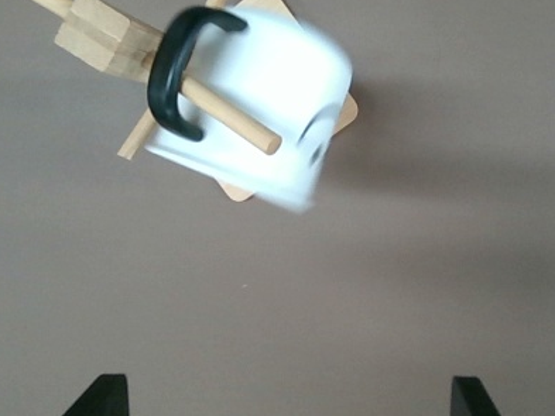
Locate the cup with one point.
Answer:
[257,109]

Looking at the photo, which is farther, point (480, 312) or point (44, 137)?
point (44, 137)

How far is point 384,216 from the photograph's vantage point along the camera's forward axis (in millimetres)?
554

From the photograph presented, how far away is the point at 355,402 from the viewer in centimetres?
58.3

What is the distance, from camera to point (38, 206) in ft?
2.006

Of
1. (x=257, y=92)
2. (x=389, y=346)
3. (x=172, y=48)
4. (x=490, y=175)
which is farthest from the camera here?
(x=389, y=346)

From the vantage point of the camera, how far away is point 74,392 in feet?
2.074

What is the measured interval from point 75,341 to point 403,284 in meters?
0.364

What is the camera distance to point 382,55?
535 millimetres

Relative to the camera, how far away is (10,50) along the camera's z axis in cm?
59.5

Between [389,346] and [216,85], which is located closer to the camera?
[216,85]

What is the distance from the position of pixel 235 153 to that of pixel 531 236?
38.3 cm

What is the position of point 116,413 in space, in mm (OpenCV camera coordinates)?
(-42, 55, 149)

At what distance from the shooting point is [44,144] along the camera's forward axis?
60.2 centimetres

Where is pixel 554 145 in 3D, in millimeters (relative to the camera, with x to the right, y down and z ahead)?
(274, -62, 519)

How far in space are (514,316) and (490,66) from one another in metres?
0.255

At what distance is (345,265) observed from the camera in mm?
567

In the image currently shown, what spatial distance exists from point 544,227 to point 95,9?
1.536ft
